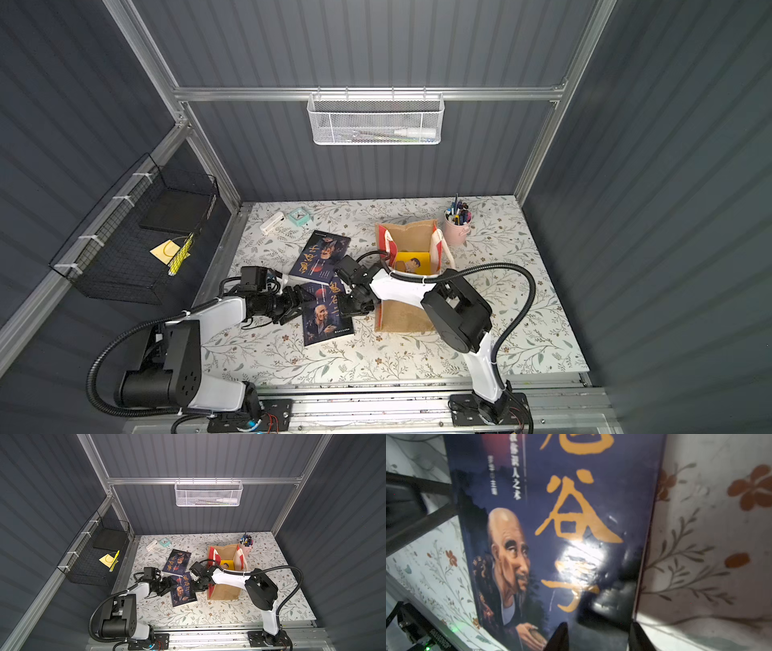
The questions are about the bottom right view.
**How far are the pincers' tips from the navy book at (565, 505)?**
approx 68mm

